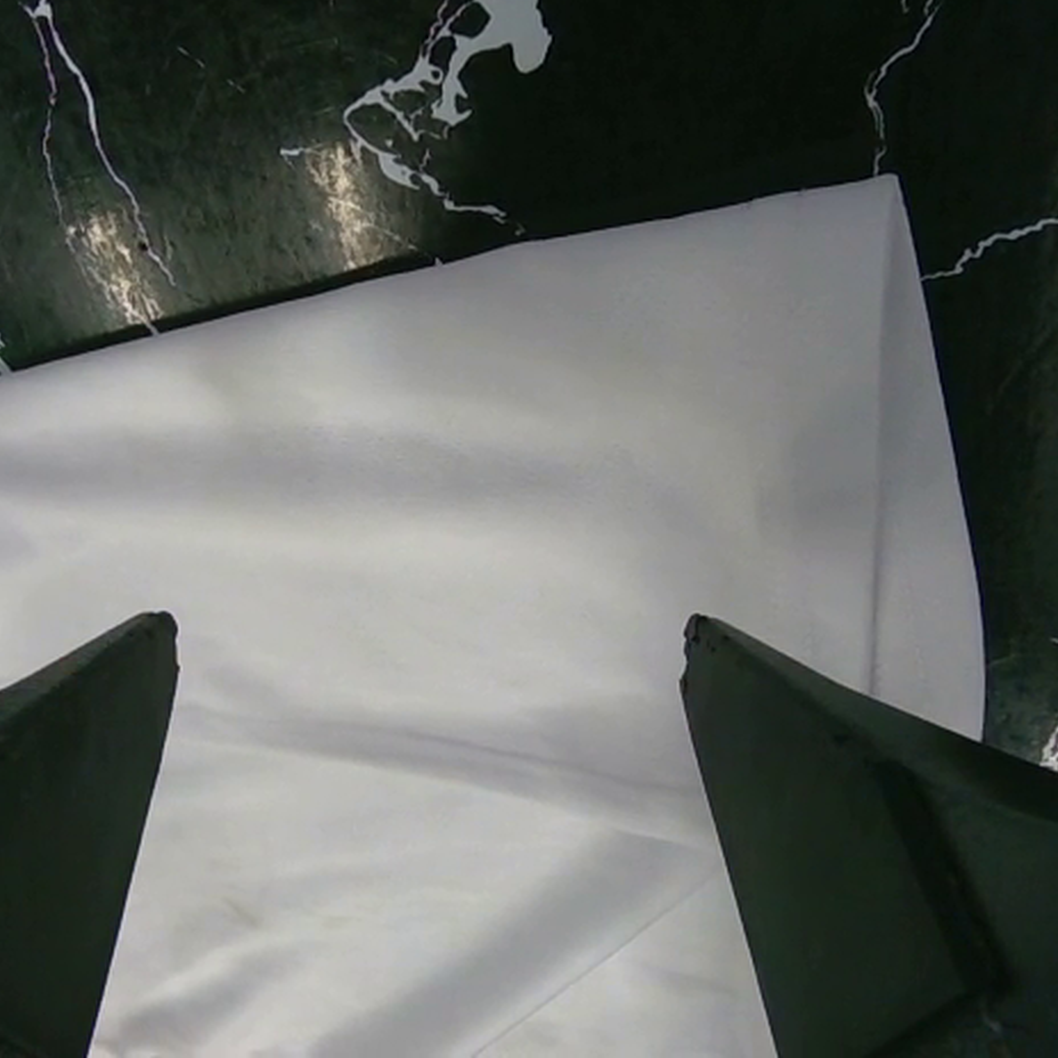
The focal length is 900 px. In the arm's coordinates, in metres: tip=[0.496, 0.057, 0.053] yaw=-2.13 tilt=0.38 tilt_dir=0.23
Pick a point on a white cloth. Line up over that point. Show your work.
White cloth: at (432, 509)
Where the gripper would land: (479, 505)
Error right in the image ~ -0.010 m
Error up in the image ~ -0.003 m
Image right, in the arm's axes = (cos(yaw), sin(yaw)) = (cos(-2.13), sin(-2.13)) = (-0.531, -0.848)
Image up, in the arm's axes = (-sin(yaw), cos(yaw)) = (0.848, -0.531)
Move = error right * image right + error up * image up = -0.010 * (-0.531, -0.848) + (-0.003) * (0.848, -0.531) = (0.003, 0.010) m
New position = tip + move = (0.496, 0.057) + (0.003, 0.010) = (0.499, 0.067) m
Length of the move = sqrt(0.003**2 + 0.010**2) = 0.010 m
Already lined up (within 0.02 m)? 0.010 < 0.02, so yes
